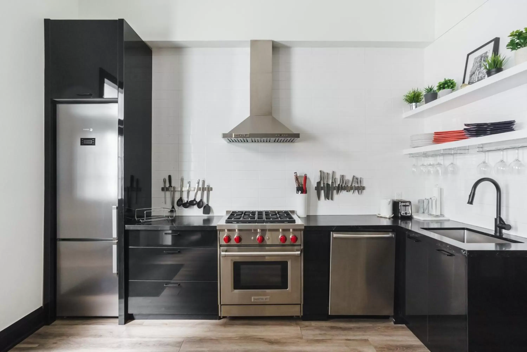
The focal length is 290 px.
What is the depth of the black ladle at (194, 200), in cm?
317.0
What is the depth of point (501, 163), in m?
2.111
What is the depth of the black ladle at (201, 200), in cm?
317.6
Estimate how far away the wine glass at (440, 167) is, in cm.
291.0
